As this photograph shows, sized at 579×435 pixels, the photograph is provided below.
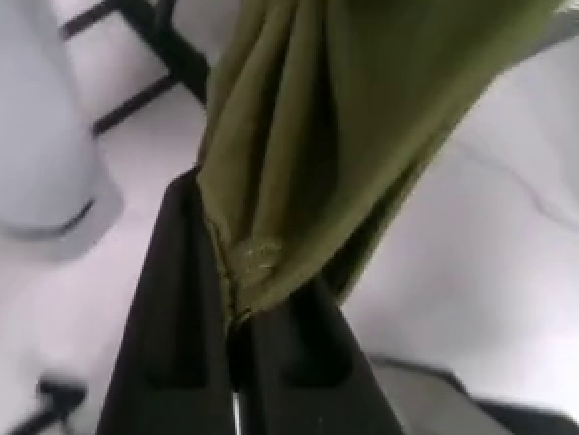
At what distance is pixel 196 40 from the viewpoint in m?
0.901

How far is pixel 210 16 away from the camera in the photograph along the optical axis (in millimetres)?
919

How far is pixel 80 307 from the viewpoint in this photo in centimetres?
73.7

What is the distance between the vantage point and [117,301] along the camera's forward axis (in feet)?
2.472

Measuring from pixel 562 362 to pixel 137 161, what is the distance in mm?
603

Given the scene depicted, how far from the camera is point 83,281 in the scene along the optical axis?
2.455 ft

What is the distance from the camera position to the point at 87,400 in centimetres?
70.5

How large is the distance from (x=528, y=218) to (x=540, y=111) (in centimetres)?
18.1

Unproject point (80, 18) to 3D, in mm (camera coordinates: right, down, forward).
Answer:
(-285, -273, 841)

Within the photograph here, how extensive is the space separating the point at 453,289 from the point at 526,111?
1.047 ft

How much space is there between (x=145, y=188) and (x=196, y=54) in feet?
0.647

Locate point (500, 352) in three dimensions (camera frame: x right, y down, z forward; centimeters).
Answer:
(26.1, 17.2, 88.8)

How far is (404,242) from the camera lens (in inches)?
35.50

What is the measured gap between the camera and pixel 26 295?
2.366ft

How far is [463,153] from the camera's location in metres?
0.981

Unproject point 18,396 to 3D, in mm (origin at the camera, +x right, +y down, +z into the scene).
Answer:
(-303, 203, 684)

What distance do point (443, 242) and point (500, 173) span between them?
0.488 ft
